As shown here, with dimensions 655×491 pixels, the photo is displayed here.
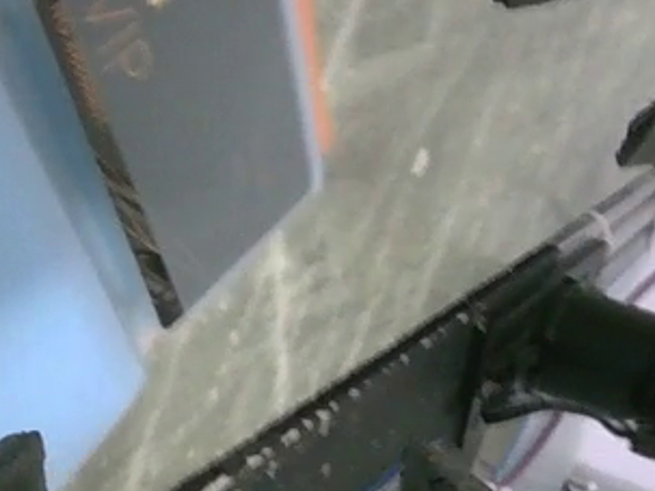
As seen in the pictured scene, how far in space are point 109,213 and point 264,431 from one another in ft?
0.436

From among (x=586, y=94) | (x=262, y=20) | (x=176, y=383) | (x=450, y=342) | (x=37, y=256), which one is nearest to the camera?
(x=37, y=256)

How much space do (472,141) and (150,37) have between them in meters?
0.216

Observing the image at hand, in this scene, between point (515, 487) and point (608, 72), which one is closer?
point (608, 72)

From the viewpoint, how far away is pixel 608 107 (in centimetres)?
53.0

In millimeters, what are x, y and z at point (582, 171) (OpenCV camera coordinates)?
(138, -38, 526)

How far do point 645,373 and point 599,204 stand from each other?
0.146 meters

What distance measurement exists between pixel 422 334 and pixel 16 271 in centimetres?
25.6

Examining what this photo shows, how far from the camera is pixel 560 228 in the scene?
52.9cm

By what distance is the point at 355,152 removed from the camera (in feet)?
0.939

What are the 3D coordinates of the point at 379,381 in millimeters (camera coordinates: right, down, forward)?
(20, 53, 361)

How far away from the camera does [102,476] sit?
22.0 centimetres

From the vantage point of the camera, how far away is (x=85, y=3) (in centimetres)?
15.5

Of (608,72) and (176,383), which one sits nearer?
(176,383)

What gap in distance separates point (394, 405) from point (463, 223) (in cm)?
7.9

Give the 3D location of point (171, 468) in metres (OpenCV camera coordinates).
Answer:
(-0.042, 0.061, 0.247)

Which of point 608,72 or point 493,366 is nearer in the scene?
point 493,366

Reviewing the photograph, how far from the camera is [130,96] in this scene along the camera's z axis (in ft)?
0.560

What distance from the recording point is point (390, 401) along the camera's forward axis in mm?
377

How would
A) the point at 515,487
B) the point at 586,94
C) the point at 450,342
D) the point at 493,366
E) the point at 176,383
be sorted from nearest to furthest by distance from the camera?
1. the point at 176,383
2. the point at 450,342
3. the point at 493,366
4. the point at 586,94
5. the point at 515,487

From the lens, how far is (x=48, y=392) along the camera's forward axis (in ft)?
0.580

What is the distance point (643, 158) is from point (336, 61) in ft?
0.324

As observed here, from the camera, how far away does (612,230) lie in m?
0.639
